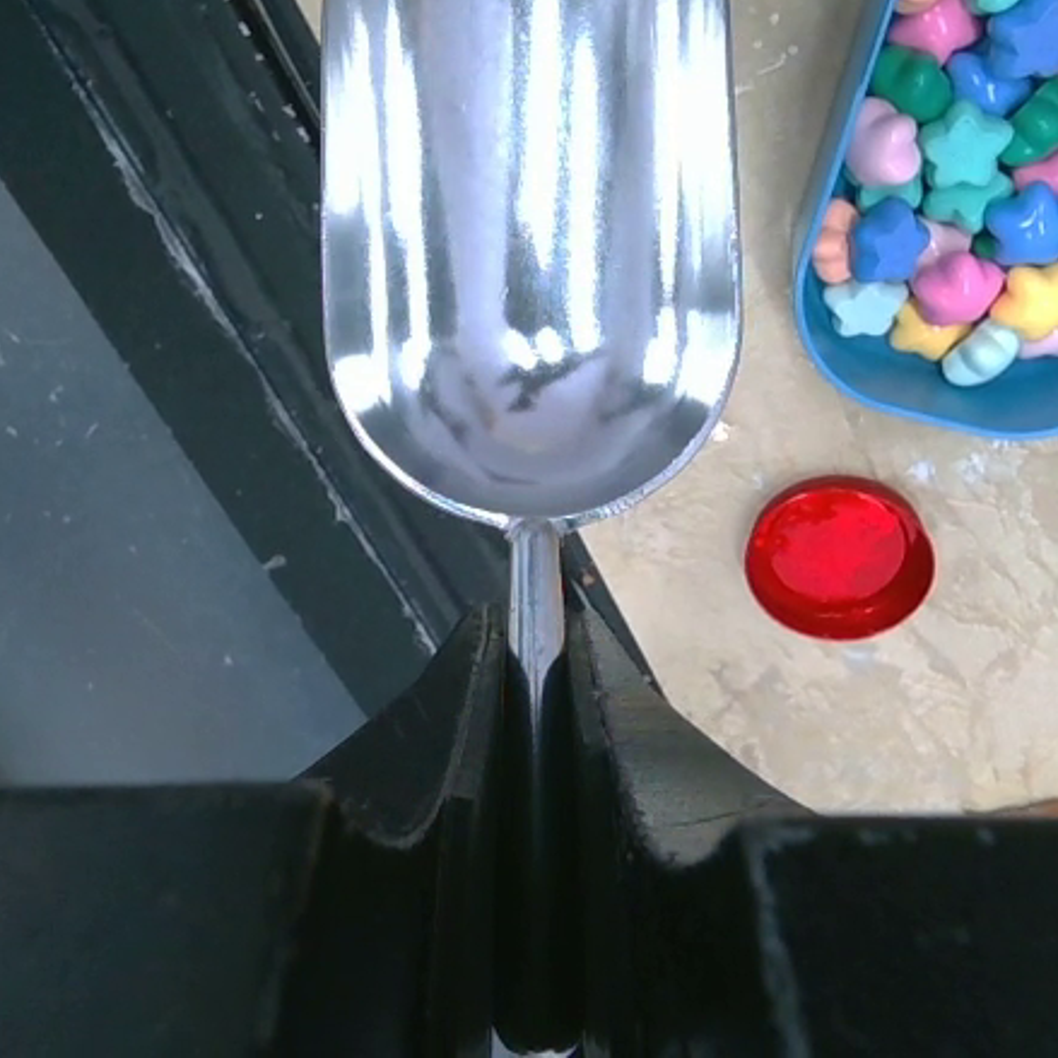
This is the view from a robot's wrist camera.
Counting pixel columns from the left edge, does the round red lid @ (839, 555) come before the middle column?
no
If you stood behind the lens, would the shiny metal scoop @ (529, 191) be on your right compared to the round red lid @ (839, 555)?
no
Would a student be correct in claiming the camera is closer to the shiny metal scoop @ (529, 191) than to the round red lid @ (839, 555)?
yes
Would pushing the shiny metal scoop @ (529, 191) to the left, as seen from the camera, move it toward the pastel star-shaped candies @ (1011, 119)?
no
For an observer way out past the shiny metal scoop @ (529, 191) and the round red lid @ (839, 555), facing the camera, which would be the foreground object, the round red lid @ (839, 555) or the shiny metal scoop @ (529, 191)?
the round red lid
